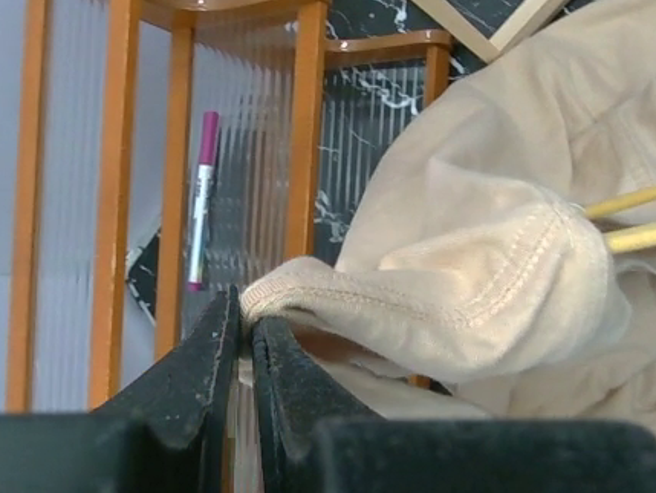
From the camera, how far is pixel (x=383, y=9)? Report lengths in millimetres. It's 566 millimetres away.
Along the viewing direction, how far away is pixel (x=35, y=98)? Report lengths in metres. Around 0.363 metres.
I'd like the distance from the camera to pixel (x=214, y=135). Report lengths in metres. I'd estimate 0.462 metres.
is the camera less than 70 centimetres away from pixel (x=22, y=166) Yes.
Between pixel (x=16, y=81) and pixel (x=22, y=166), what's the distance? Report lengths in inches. Approximately 5.9 inches.
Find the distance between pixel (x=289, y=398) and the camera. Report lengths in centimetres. It's about 8.3 centimetres away.
